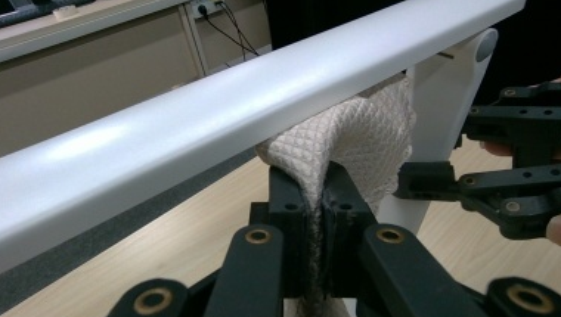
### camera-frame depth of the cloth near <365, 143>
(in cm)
around 10.5 centimeters

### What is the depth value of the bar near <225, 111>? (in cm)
around 8.9 centimeters

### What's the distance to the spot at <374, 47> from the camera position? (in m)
around 0.097 meters

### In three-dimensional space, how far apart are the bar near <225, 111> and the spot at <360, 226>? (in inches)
around 1.8 inches

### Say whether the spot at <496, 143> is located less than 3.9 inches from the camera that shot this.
nope

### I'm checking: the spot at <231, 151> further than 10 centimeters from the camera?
nope

